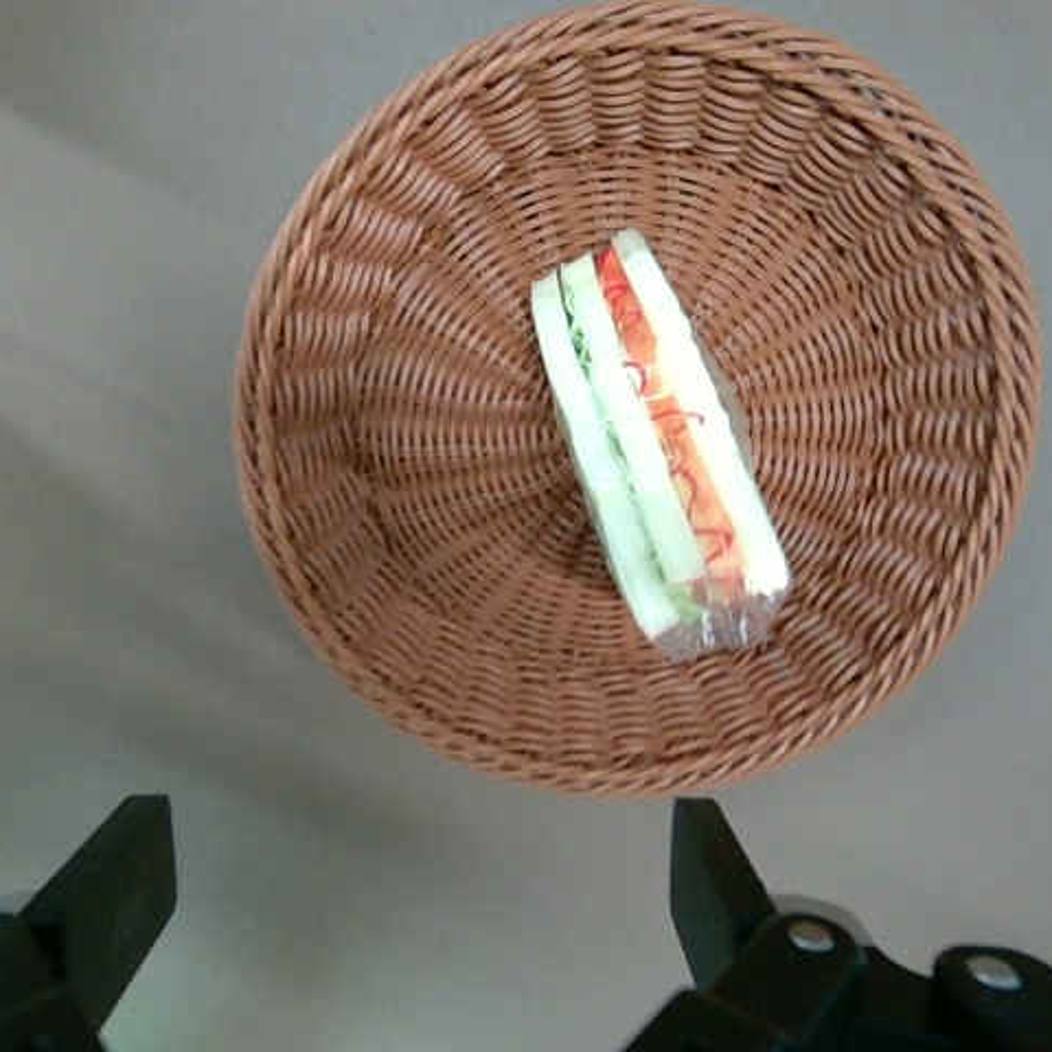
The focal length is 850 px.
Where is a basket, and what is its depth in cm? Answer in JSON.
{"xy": [380, 437], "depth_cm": 36.1}
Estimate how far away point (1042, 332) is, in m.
0.35
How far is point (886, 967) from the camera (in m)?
0.11
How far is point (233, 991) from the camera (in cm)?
46.2
